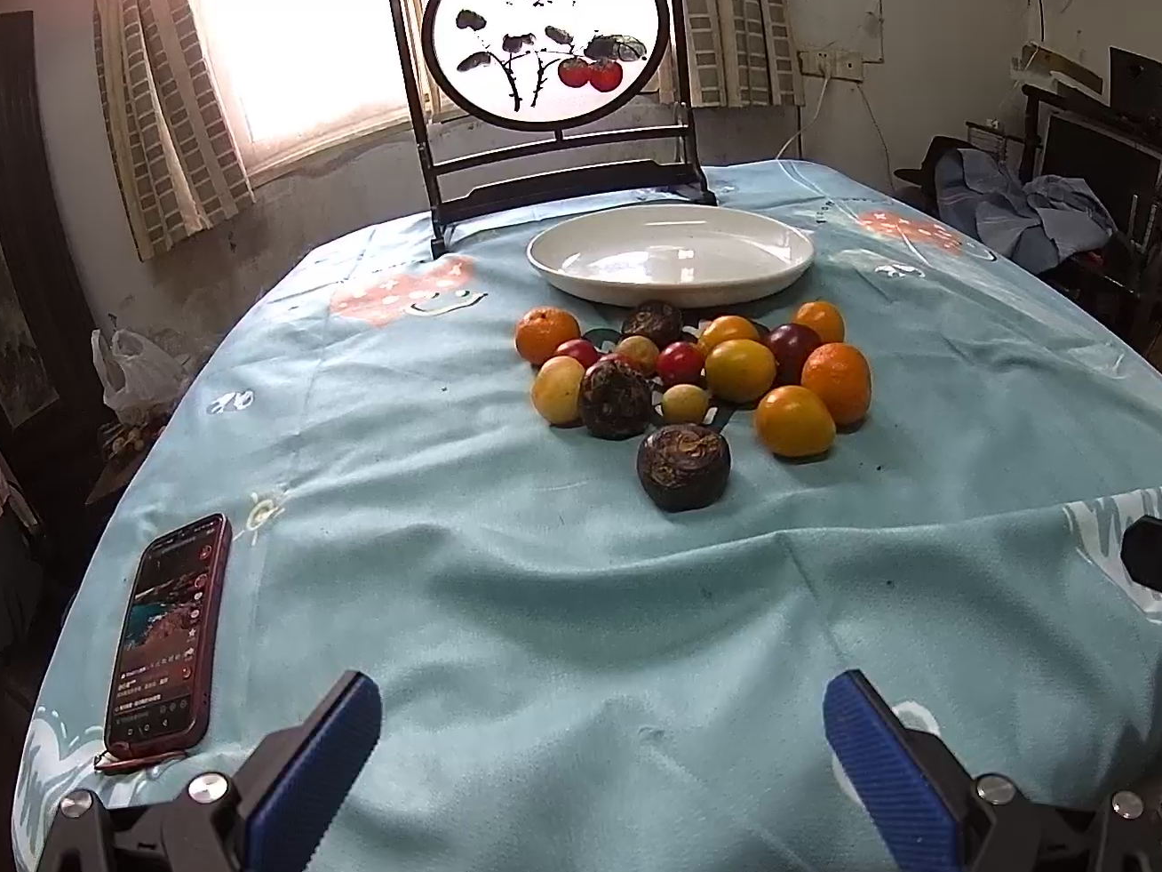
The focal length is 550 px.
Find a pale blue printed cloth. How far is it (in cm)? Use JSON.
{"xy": [602, 810], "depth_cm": 15.0}
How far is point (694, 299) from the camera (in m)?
0.37
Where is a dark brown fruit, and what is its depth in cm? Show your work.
Position in the image: (681, 465)
Opposite edges: (638, 473), (730, 460)
Size in pixels = sqrt((730 - 638)**2 + (473 - 460)**2) = 93 px
Actual size ~ 4.4 cm
Distance from the camera = focal length * actual size / size in pixels = 550 * 4.4 / 93 = 26.0 cm
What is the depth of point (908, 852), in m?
0.07
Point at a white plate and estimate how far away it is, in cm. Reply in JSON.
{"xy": [677, 252], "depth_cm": 48.3}
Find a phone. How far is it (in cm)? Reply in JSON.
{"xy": [158, 706], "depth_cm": 19.1}
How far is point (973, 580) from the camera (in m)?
0.17
